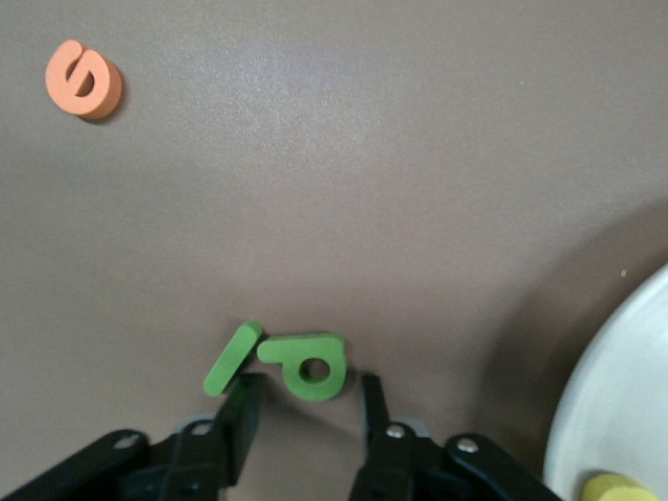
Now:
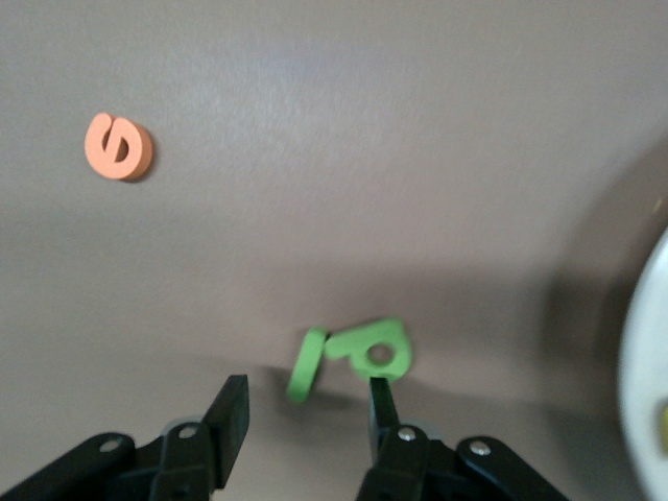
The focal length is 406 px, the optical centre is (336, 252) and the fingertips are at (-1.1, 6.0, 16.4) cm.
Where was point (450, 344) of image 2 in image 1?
[388, 375]
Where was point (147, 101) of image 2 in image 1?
[127, 41]
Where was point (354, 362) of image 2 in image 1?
[284, 372]
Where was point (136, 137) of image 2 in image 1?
[104, 74]
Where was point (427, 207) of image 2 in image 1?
[395, 221]
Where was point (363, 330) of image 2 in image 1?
[302, 341]
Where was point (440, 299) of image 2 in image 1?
[388, 324]
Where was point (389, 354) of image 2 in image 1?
[323, 372]
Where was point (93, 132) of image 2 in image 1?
[59, 58]
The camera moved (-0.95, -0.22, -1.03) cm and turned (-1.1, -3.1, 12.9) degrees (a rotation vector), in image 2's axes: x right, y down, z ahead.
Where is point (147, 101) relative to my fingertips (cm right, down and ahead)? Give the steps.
In image 1: (127, 41)
Lens distortion: small
With the camera's turn undone = (127, 41) rotated by (1.1, 3.1, -12.9) degrees = (111, 86)
Shift in x = 111 - 147 = -36 px
Pixels from centre = 111 - 336 = -225 px
Depth = (focal length · move right - pixels from centre · move ahead) / shift = (406 · (-0.95) - (-225) · (-1.03)) / (-36) = (-385.7 - 231.75) / (-36) = -617.45 / (-36) = 17.2 cm
Right of the camera = (x - centre x) · depth / focal length = (147 - 336) · 17.2 / 406 = -8.0 cm
Down from the camera = (y - centre y) · depth / focal length = (101 - 252) · 17.2 / 406 = -6.4 cm
Offset = (right, down, depth) - fingertips = (-8.0, -6.4, 17.2) - (-1.1, 6.0, 16.4) = (-6.9, -12.4, 0.8) cm
Between the fingers? no
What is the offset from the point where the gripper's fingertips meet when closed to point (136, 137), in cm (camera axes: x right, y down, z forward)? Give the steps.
In image 1: (104, 74)
Lens distortion: small
With the camera's turn undone = (104, 74) rotated by (1.1, 3.1, -12.9) degrees = (97, 123)
Shift in x = 97 - 136 = -39 px
Pixels from centre = 97 - 336 = -239 px
Depth = (focal length · move right - pixels from centre · move ahead) / shift = (406 · (-0.95) - (-239) · (-1.03)) / (-39) = (-385.7 - 246.17) / (-39) = -631.87 / (-39) = 16.2 cm
Right of the camera = (x - centre x) · depth / focal length = (136 - 336) · 16.2 / 406 = -8.0 cm
Down from the camera = (y - centre y) · depth / focal length = (137 - 252) · 16.2 / 406 = -4.6 cm
Offset = (right, down, depth) - fingertips = (-8.0, -4.6, 16.2) - (-1.1, 6.0, 16.4) = (-6.9, -10.6, -0.2) cm
Between the fingers? no
